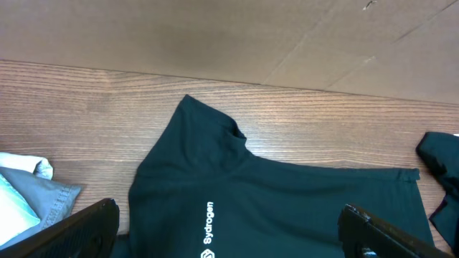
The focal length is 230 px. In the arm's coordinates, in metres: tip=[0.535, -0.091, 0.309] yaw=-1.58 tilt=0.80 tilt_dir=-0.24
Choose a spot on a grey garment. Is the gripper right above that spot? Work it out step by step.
Grey garment: at (50, 196)
Spot straight below the gripper: (184, 206)
Error right in the image ~ -0.178 m
Error up in the image ~ 0.011 m
Image right, in the arm's axes = (cos(yaw), sin(yaw)) = (cos(-1.58), sin(-1.58)) = (-0.009, -1.000)
Image up, in the arm's axes = (-sin(yaw), cos(yaw)) = (1.000, -0.009)
Move = error right * image right + error up * image up = -0.178 * (-0.009, -1.000) + 0.011 * (1.000, -0.009) = (0.013, 0.178) m
Goal = tip + move = (0.535, -0.091) + (0.013, 0.178) = (0.548, 0.087) m
Distance to move = sqrt(0.013**2 + 0.178**2) = 0.178 m
Lined up (within 0.02 m)? 0.178 >= 0.02, so no
